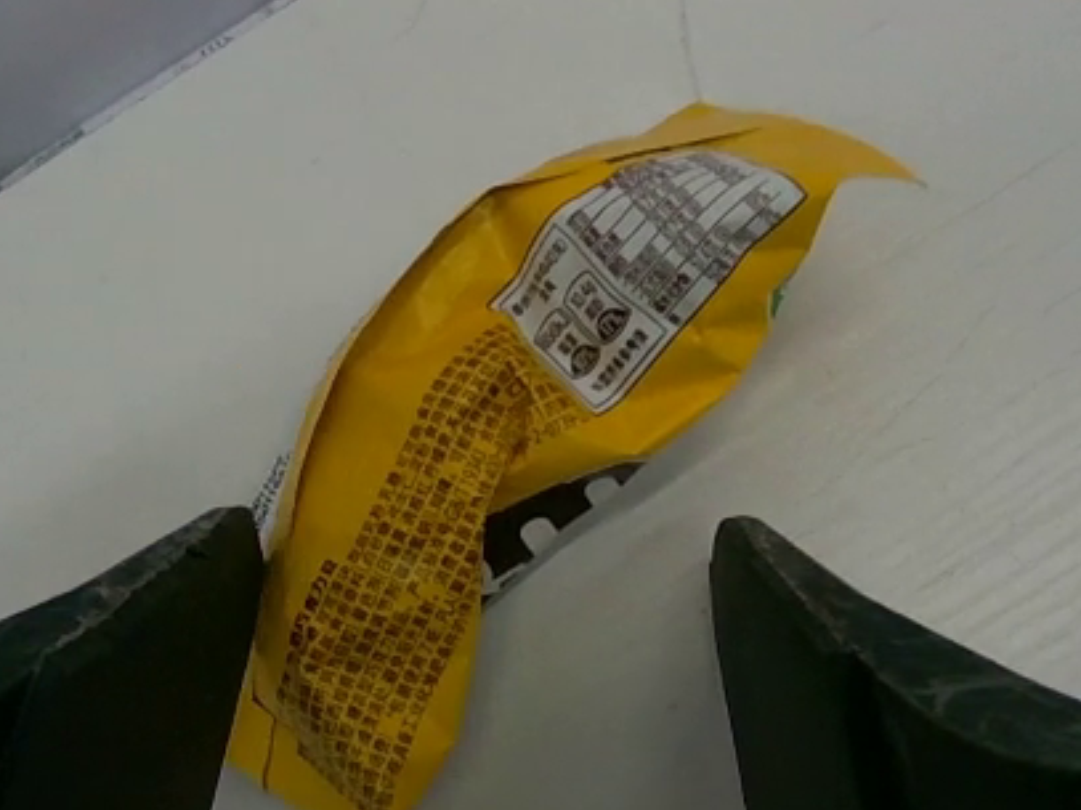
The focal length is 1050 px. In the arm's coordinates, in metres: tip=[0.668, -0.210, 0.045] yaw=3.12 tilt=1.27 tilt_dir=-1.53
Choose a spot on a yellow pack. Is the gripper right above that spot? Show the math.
Yellow pack: at (588, 306)
Spot straight below the gripper: (481, 538)
Offset right in the image ≈ 0.018 m
Offset up in the image ≈ 0.027 m
Image right, in the arm's axes = (cos(yaw), sin(yaw)) = (cos(3.12), sin(3.12)) = (-1.000, 0.022)
Image up, in the arm's axes = (-sin(yaw), cos(yaw)) = (-0.022, -1.000)
Move = offset right * image right + offset up * image up = 0.018 * (-1.000, 0.022) + 0.027 * (-0.022, -1.000) = (-0.019, -0.027) m
Goal = tip + move = (0.668, -0.210) + (-0.019, -0.027) = (0.649, -0.237) m
Length of the move = sqrt((-0.019)^2 + (-0.027)^2) = 0.033 m
Lined up (within 0.02 m)? 0.033 >= 0.02, so no
